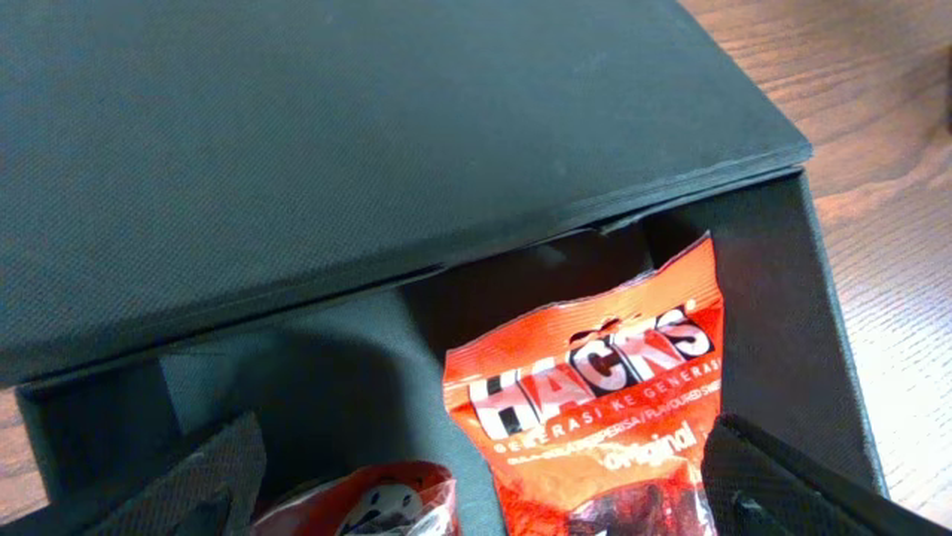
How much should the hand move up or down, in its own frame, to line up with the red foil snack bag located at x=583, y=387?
down 30 millimeters
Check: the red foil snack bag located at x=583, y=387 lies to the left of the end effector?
no
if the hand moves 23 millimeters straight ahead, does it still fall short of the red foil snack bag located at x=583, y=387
yes
